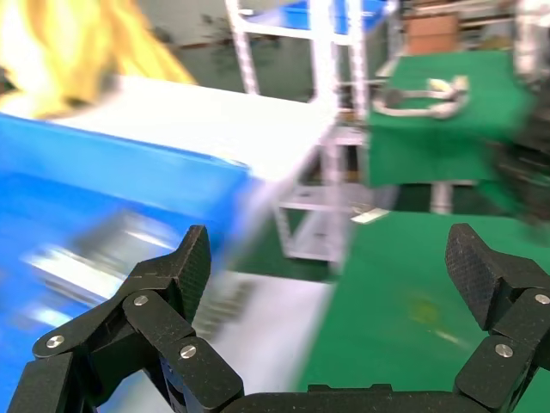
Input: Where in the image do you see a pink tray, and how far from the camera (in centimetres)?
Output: There isn't a pink tray in this view.
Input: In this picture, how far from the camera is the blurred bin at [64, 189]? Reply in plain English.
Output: Somewhere near 43.1 cm.
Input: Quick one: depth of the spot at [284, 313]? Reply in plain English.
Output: Estimated at 76.0 cm.
